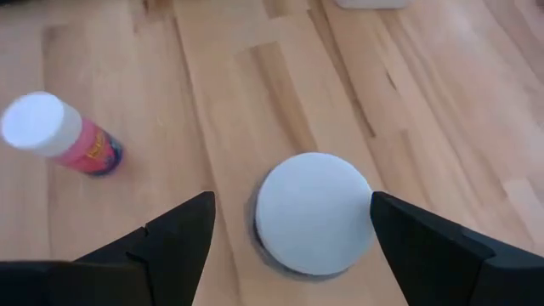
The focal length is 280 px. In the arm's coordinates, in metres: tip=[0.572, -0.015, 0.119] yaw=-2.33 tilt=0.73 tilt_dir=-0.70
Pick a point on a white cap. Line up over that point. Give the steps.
White cap: pixel (314, 212)
Going straight down, the gripper lands at: (295, 204)
Error right in the image ≈ 0.008 m
Error up in the image ≈ -0.004 m
Image right, in the arm's axes = (cos(yaw), sin(yaw)) = (cos(-2.33), sin(-2.33)) = (-0.688, -0.725)
Image up, in the arm's axes = (-sin(yaw), cos(yaw)) = (0.725, -0.688)
Move = error right · image right + error up · image up = 0.008 · (-0.688, -0.725) + (-0.004) · (0.725, -0.688) = (-0.008, -0.003) m
Goal = tip + move = (0.572, -0.015) + (-0.008, -0.003) = (0.564, -0.018) m
Length of the move = √((-0.008)² + (-0.003)²) = 0.009 m
Already lined up (within 0.02 m)? 0.009 < 0.02, so yes
